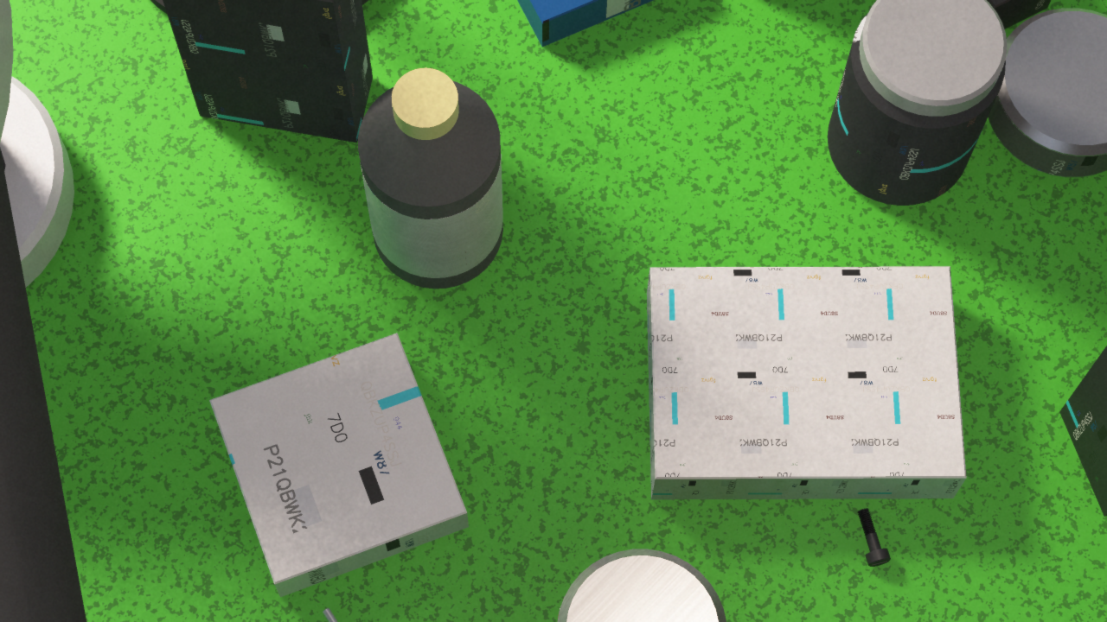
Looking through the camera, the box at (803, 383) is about 106.7 centimeters away.
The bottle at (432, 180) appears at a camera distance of 101.7 centimeters.
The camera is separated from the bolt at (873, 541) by 106.8 centimeters.
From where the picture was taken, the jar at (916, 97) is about 103.3 centimeters away.
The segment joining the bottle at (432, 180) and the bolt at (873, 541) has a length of 27.7 centimeters.
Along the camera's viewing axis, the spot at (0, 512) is 76.5 centimeters out.
